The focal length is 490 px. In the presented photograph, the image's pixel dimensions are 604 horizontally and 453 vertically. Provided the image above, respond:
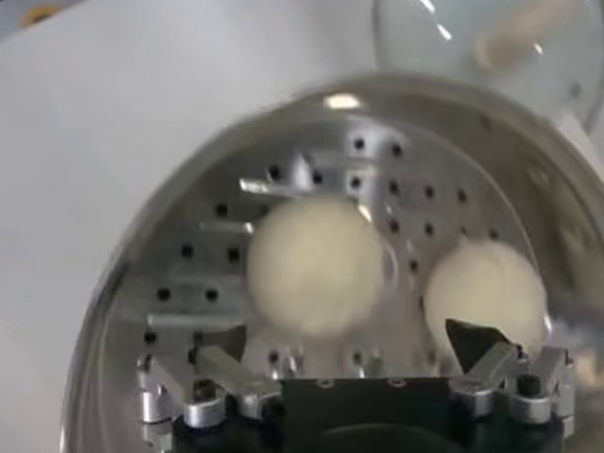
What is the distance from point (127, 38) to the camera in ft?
1.28

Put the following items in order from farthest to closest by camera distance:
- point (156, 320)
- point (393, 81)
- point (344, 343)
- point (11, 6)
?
point (11, 6)
point (344, 343)
point (156, 320)
point (393, 81)

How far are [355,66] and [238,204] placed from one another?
0.783ft

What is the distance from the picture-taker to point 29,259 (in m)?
0.37

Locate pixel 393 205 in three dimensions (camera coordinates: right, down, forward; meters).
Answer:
(0.056, -0.013, 0.295)

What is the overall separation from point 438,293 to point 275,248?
0.350ft

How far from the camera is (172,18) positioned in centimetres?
40.1

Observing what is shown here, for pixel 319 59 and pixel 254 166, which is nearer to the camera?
pixel 254 166

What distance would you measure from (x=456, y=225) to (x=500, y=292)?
5.4 cm

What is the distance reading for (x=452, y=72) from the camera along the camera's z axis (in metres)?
0.47

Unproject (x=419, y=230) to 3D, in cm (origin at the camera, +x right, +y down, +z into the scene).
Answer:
(7.3, 0.3, 30.1)

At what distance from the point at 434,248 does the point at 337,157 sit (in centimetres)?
8.5

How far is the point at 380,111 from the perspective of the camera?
10.50 inches

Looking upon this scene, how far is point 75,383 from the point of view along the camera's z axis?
0.19 metres

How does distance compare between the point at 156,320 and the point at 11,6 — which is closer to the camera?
the point at 156,320

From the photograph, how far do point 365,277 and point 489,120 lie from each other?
3.95 inches

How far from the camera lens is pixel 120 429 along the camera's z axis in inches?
9.95

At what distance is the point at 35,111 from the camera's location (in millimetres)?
374

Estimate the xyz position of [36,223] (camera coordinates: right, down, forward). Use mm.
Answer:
(-197, -2, 375)

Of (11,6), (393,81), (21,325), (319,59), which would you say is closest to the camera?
(393,81)

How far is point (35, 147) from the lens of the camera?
0.37m

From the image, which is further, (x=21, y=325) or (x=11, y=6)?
(x=11, y=6)

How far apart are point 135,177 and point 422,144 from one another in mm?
226
